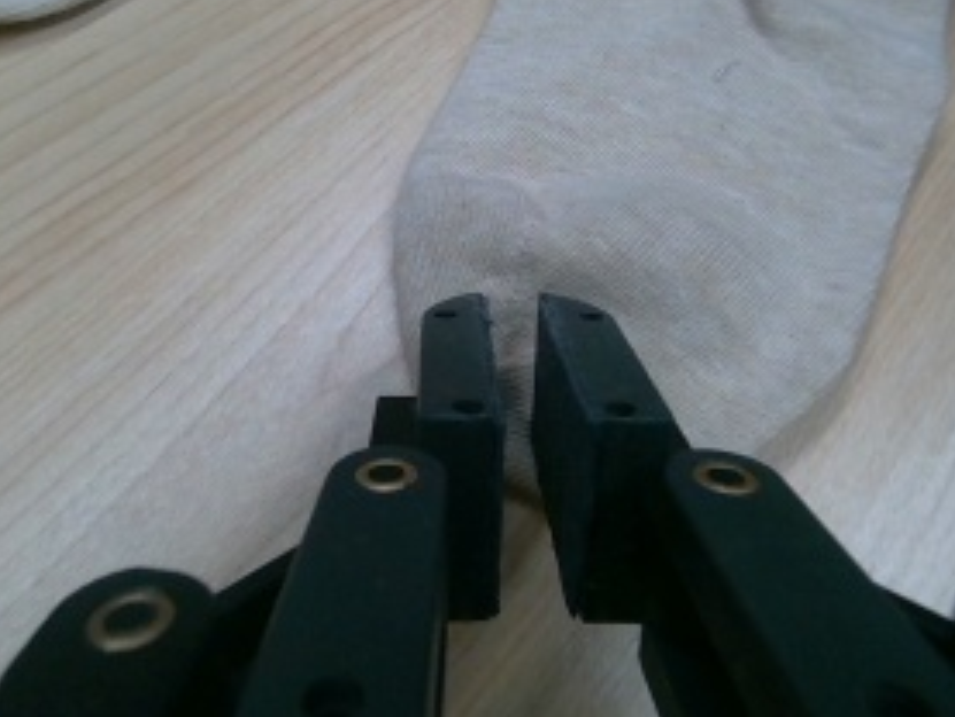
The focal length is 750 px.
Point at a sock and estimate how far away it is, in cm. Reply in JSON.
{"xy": [663, 167], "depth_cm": 12.2}
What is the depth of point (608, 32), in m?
0.143
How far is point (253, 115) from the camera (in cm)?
14.3
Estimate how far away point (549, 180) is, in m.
0.118
